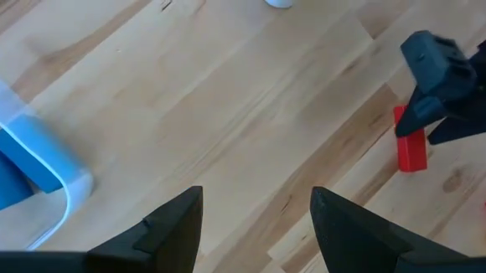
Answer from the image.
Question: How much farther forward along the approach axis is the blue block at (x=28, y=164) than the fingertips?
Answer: 10.5 cm

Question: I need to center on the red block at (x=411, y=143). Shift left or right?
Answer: right

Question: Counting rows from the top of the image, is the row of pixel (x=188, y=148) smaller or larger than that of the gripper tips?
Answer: smaller

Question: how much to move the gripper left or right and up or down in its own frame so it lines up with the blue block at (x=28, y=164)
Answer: left: 17.9 cm and down: 2.8 cm

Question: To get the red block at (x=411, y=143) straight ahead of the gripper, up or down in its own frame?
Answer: down

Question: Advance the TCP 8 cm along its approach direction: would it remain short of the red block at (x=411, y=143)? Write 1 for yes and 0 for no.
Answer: 1

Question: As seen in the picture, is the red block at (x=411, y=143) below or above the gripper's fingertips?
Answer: above

